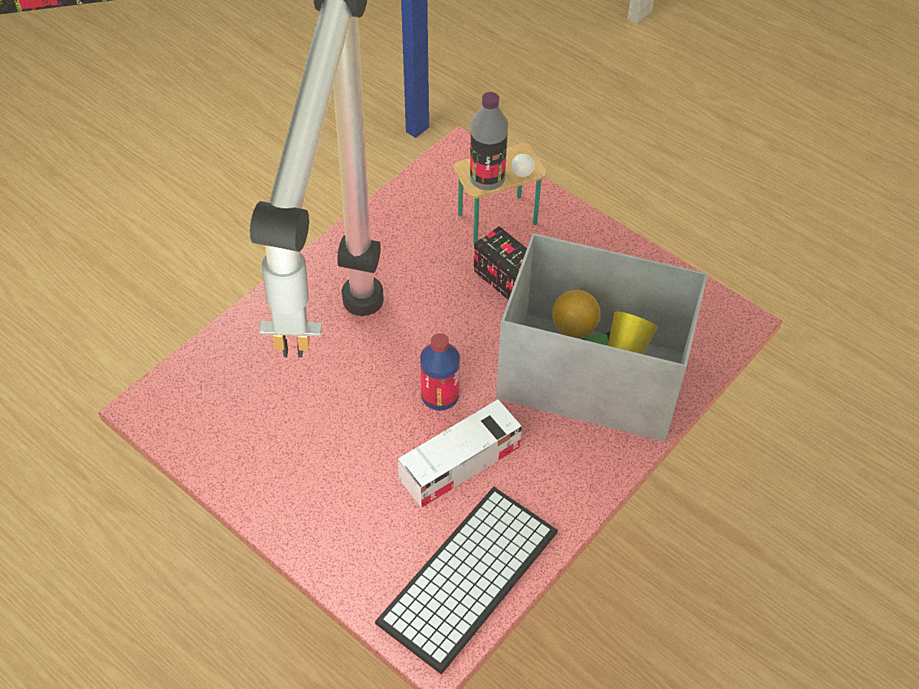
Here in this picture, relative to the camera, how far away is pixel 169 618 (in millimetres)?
2589

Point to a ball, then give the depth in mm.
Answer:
[522,165], 2150 mm

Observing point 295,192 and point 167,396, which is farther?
point 167,396

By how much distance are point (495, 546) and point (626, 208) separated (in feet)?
5.566

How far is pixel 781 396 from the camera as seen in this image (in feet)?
9.715

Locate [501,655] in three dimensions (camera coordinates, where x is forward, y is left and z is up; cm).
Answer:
(254.7, -9.1, -67.7)

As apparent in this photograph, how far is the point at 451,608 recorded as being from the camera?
179.8cm

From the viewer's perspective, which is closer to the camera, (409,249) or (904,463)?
(409,249)

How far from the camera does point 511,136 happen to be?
351.7cm

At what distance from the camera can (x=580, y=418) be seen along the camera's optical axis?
6.628ft

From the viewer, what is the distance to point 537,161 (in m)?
2.207

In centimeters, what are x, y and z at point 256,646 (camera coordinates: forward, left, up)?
(255.3, 44.3, -65.8)

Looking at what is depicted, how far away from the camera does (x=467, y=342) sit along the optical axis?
212.3cm

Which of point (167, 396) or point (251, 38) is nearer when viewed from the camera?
point (167, 396)

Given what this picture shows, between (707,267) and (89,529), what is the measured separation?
5.702 feet

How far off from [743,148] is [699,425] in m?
1.015

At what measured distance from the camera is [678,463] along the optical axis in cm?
284.1

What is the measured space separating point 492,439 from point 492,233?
1.449ft
